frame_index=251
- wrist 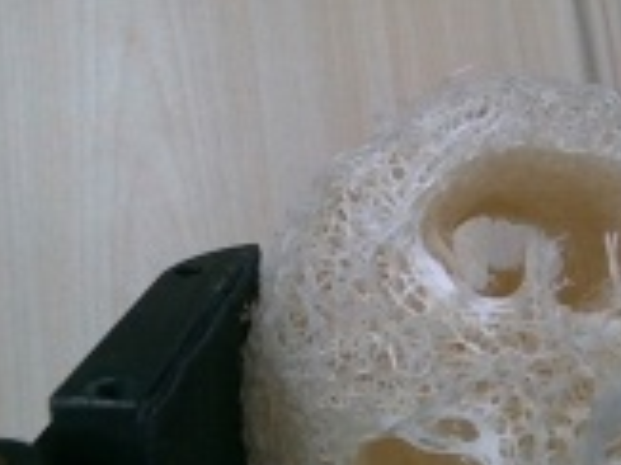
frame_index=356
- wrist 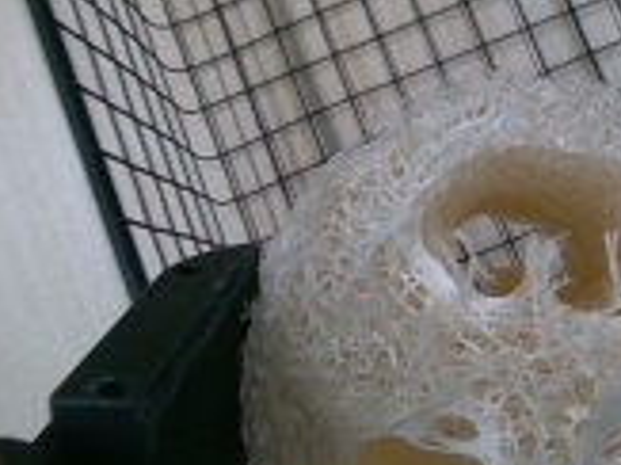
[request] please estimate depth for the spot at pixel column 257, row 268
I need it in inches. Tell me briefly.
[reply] The camera is 4 in from the spot at pixel column 257, row 268.
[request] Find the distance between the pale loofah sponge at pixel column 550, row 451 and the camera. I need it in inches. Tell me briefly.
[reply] That's 3 in.
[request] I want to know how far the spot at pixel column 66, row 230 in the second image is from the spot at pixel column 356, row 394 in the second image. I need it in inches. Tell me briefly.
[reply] About 7 in apart.
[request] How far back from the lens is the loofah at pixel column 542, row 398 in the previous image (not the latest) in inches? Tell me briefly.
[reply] Around 3 in.
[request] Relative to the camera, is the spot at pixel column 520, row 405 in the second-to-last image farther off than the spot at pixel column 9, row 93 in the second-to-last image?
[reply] no
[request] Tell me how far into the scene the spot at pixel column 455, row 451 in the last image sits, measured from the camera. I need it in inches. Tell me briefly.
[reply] It's about 3 in away.
